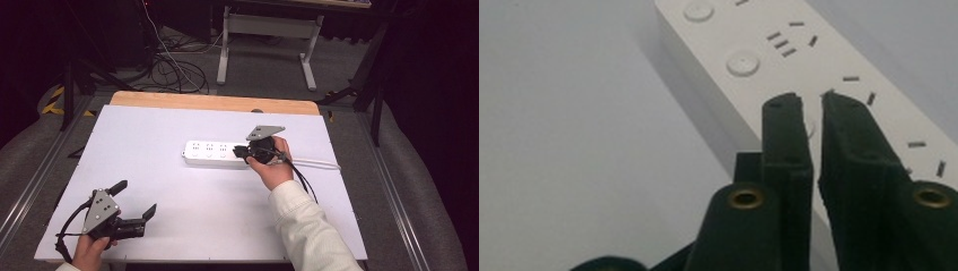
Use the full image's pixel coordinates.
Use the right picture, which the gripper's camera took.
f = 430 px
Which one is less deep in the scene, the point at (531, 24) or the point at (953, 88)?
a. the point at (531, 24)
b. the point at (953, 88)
b.
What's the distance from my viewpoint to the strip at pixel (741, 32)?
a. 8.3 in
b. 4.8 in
a.
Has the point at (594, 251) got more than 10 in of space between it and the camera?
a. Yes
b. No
b.
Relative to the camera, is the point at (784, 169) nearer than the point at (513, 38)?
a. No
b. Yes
b.
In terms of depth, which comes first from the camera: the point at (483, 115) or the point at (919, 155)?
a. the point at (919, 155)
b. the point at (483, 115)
a.
